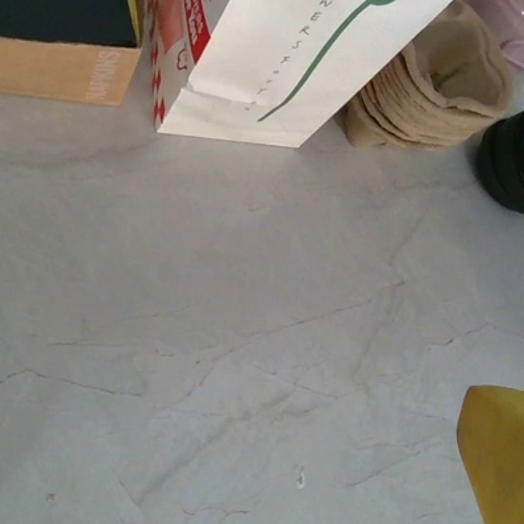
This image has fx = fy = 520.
1. With 10cm more along my pointing direction, would I still be short of the white paper bag located at column 281, row 1?
yes
2. To point directly at the white paper bag located at column 281, row 1, which way does the arm need to shift in the wrist camera view, upward or downward?
up
